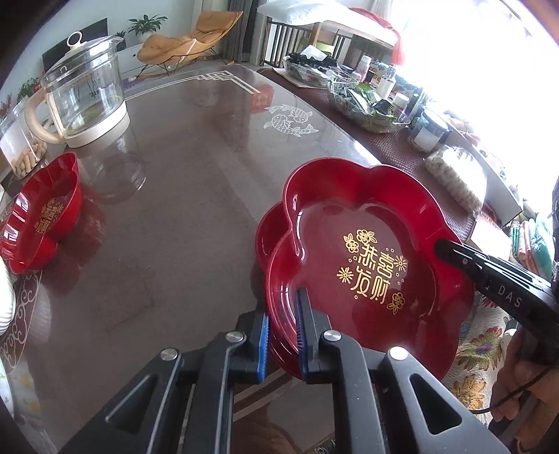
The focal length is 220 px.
From the viewpoint of this photo, the spot at pixel column 196, row 99 is 31 cm away.
A straight line from the spot at pixel column 240, row 282 to the spot at pixel column 205, row 259 would be 4 cm long.
The spot at pixel column 144, row 256 and the spot at pixel column 383, row 139 sit about 57 cm from each other.
The camera's distance to the spot at pixel column 383, row 139 is greater than its distance to the spot at pixel column 316, row 328 by 39 cm.
The depth of the spot at pixel column 240, row 282 is 18 cm.
From the look of it, the spot at pixel column 205, row 259 is 18 cm from the camera.
The spot at pixel column 270, row 294 appears at a camera distance of 10 cm.
The spot at pixel column 144, row 256 sits 17 cm from the camera.
